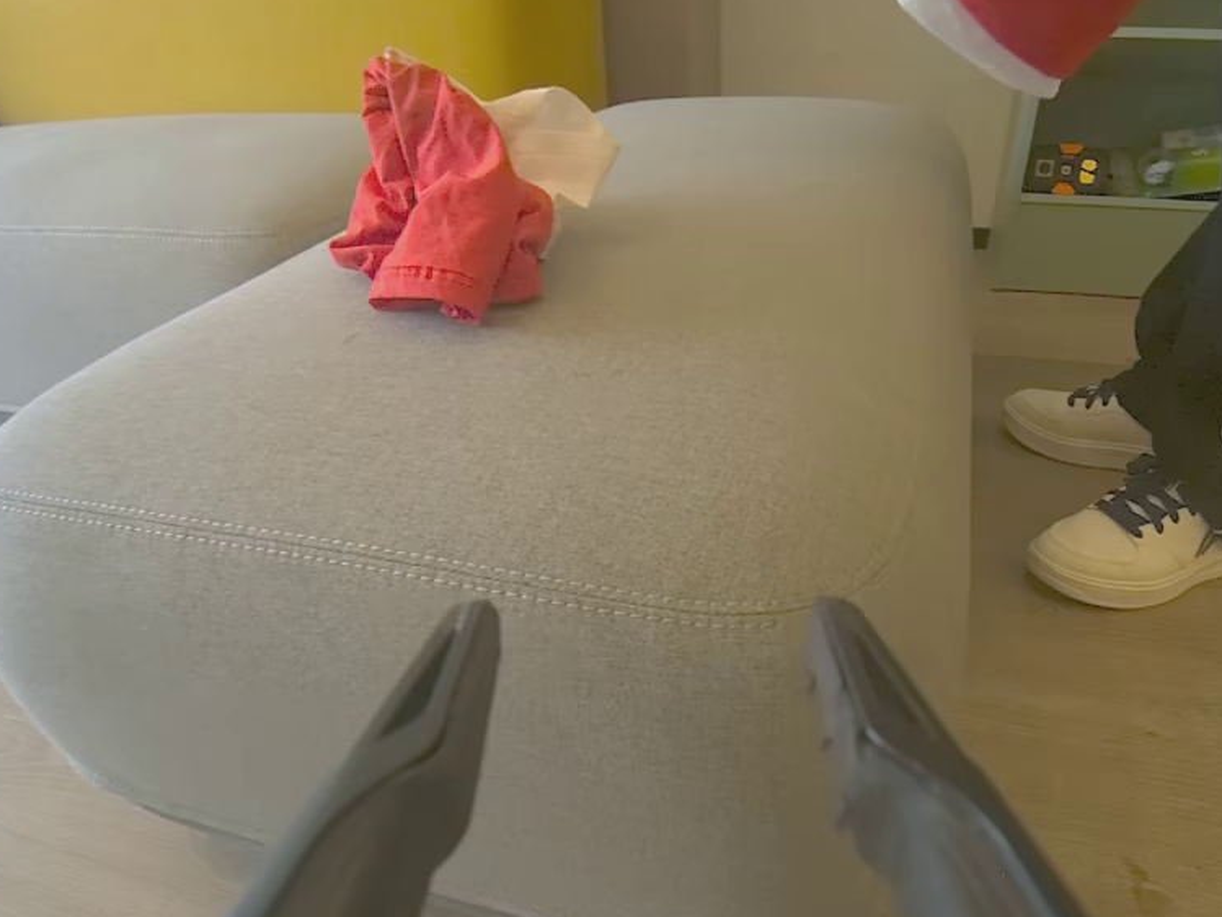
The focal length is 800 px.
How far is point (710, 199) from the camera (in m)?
0.629
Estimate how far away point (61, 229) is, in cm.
80.6
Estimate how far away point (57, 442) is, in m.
0.423
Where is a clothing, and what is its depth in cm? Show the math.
Pixel: (446, 235)
Endpoints: (427, 307), (471, 95)
Size in pixels = sqrt((471 - 427)**2 + (307 - 95)**2) = 217 px
Real size ~ 12.4 cm
Depth = focal length * real size / size in pixels = 800 * 12.4 / 217 = 45.7 cm
